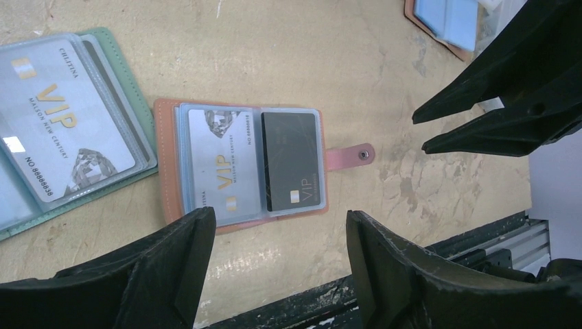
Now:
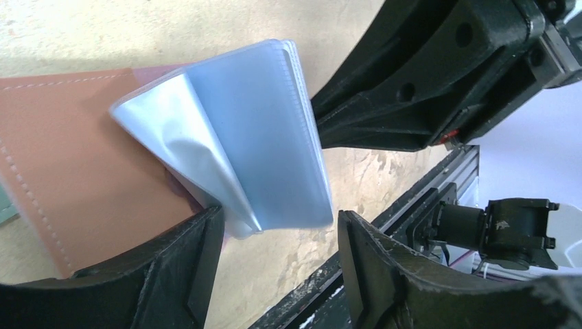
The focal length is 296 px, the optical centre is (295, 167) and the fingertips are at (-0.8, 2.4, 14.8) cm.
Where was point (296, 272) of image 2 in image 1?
[321, 272]
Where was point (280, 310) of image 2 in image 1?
[306, 308]
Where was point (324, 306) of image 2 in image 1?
[345, 315]
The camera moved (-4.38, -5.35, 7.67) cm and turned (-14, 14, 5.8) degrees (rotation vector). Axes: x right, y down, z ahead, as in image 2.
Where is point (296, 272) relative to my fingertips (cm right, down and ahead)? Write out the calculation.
Match in image 1: (321, 272)
Lens distortion: small
Corrected for the turn = (321, 272) rotated by (14, -14, -5.8) degrees = (255, 196)
Disparity in y = 196 − 272 = -76 px
Pixels from centre = 196 − 167 = 29 px
Depth = (focal length × move down − pixels from centre × move ahead) / disparity = (296 × (-5.35) − 29 × 7.67) / (-76) = (-1583.6 − 222.43) / (-76) = -1806.03 / (-76) = 23.8 cm
Right of the camera = (x − centre x) × depth / focal length = (296 − 295) × 23.8 / 296 = 0.1 cm
Down from the camera = (y − centre y) × depth / focal length = (272 − 167) × 23.8 / 296 = 8.4 cm
Offset = (right, down, depth) − fingertips = (0.1, 8.4, 23.8) − (-0.8, 2.4, 14.8) = (0.9, 6.0, 9.0) cm
Would the fingertips close on that exact spot? no
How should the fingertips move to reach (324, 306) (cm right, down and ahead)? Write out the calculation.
Match in image 1: (345, 315)
Lens distortion: small
Corrected for the turn = (345, 315) rotated by (14, -14, -5.8) degrees = (281, 230)
Disparity in y = 230 − 306 = -76 px
Pixels from centre = 230 − 167 = 63 px
Depth = (focal length × move down − pixels from centre × move ahead) / disparity = (296 × (-5.35) − 63 × 7.67) / (-76) = (-1583.6 − 483.21) / (-76) = -2066.81 / (-76) = 27.2 cm
Right of the camera ≈ 2.7 cm
Down from the camera ≈ 12.9 cm
Offset = (right, down, depth) − fingertips = (2.7, 12.9, 27.2) − (-0.8, 2.4, 14.8) = (3.5, 10.5, 12.4) cm
Would the fingertips close on that exact spot? no
